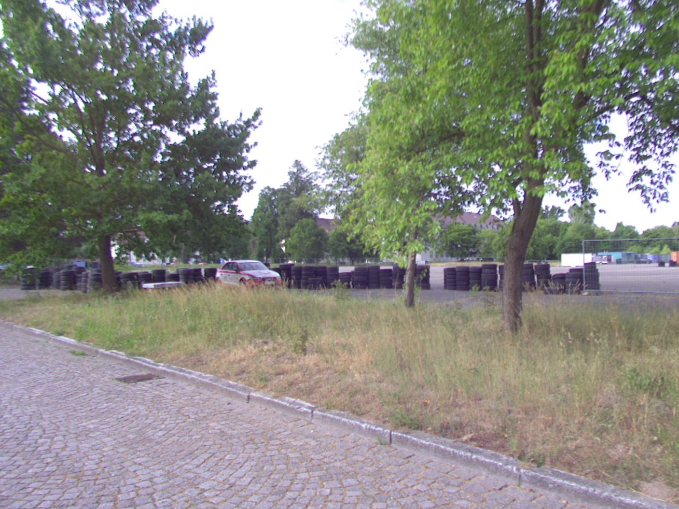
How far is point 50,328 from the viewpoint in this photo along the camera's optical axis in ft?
38.4

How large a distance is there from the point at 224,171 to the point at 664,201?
49.1 feet

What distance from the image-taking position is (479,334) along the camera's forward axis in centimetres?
784

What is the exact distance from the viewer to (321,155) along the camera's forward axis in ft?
41.4

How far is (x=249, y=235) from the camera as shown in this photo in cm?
2170

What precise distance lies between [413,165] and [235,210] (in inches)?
590

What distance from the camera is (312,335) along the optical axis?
872 cm

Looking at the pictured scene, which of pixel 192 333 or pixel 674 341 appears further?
pixel 192 333

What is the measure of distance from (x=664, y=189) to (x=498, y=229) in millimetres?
3256

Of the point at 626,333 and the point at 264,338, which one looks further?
the point at 264,338

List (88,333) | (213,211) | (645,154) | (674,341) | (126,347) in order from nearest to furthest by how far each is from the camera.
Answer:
(674,341)
(645,154)
(126,347)
(88,333)
(213,211)

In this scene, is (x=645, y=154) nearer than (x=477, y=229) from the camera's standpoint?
No

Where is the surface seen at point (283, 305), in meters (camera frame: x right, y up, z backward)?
(-1.10, -1.01, -10.60)

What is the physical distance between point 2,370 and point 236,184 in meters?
11.3

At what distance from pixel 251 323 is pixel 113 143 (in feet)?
39.3

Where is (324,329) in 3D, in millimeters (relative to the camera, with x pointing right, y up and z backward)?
(-226, -1229, -8816)

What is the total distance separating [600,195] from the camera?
29.4ft

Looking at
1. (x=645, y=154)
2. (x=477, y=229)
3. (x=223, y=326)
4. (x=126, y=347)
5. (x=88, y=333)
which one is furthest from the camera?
(x=88, y=333)

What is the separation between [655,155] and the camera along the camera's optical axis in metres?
8.19

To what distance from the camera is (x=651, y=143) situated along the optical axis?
27.2ft

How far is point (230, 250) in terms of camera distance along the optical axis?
21209 millimetres

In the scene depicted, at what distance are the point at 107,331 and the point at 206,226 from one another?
344 inches

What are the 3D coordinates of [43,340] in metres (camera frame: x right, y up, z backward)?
(-5.93, -1.69, -11.11)
